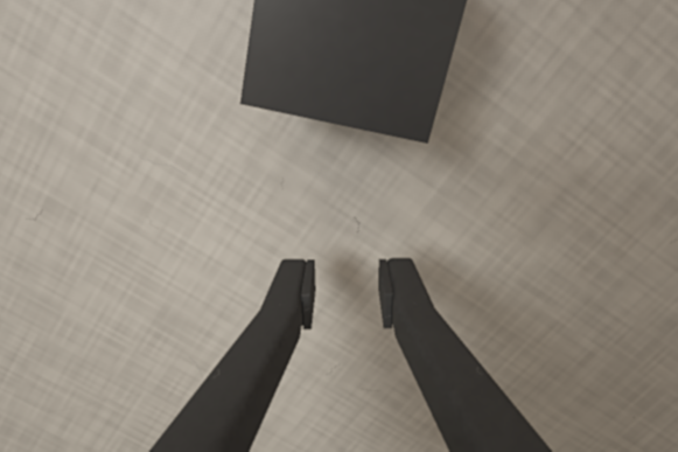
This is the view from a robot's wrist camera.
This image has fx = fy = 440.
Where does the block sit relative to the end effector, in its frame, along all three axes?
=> right by 0.1 inches, up by 2.8 inches, back by 0.6 inches
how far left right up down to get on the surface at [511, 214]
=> right by 2.3 inches, up by 0.3 inches
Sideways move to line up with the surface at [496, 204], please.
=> right by 2.1 inches
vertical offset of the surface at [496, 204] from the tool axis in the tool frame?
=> up by 0.4 inches
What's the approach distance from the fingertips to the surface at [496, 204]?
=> 1.1 inches
